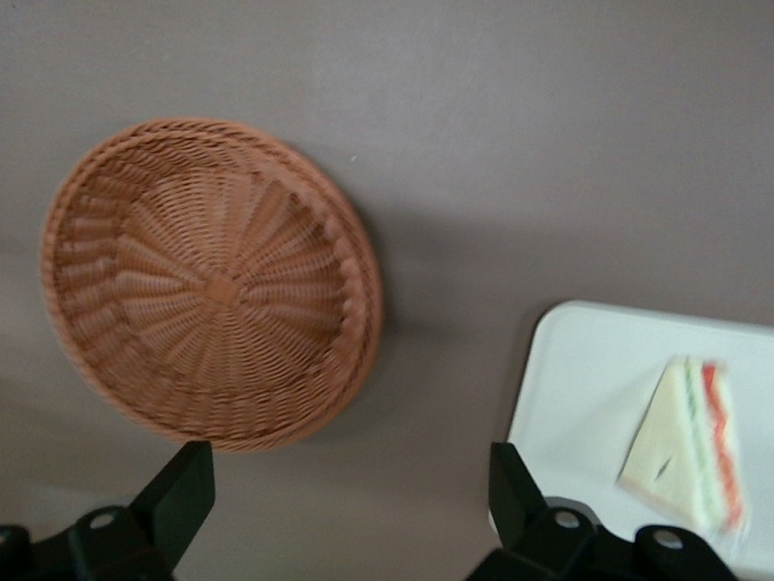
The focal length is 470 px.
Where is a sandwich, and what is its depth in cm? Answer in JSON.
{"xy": [689, 442], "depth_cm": 42.0}
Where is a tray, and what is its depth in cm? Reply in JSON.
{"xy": [581, 377], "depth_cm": 44.8}
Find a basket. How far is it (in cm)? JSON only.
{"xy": [212, 279], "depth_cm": 43.0}
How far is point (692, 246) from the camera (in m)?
0.407
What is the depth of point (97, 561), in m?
0.091
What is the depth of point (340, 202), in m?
0.356
